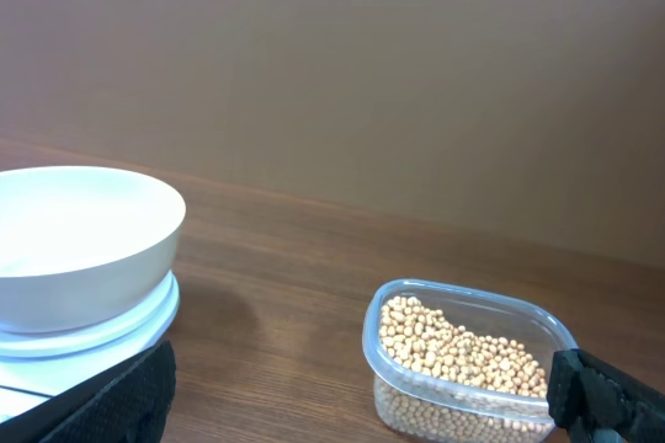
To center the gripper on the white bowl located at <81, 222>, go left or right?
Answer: left
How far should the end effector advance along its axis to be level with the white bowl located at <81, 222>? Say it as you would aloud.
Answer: twenty-five centimetres
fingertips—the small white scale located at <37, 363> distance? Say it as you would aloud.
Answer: twenty-eight centimetres
